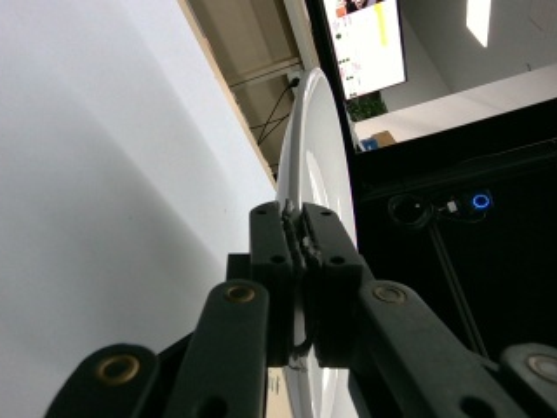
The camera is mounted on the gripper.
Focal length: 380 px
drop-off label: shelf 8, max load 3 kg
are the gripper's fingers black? yes, they are
Camera-to-point 124,26 range? Measure in m. 0.247 meters
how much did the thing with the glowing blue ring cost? can't tell from the photo
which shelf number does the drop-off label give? the label says shelf 8.
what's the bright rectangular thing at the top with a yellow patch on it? a lit screen
